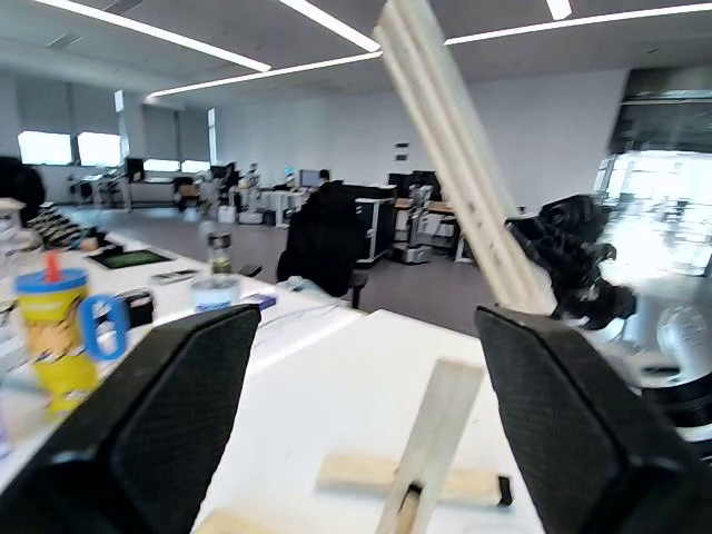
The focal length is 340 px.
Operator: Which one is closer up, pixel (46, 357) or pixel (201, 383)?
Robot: Pixel (201, 383)
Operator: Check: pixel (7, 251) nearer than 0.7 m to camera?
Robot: No
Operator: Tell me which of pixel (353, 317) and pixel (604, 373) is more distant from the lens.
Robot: Pixel (353, 317)
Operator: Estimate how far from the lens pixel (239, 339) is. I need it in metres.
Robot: 0.084 m
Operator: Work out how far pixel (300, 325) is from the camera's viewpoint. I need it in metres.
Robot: 0.837 m
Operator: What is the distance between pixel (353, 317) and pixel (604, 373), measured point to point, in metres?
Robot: 0.843 m
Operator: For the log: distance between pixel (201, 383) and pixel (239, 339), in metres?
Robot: 0.019 m
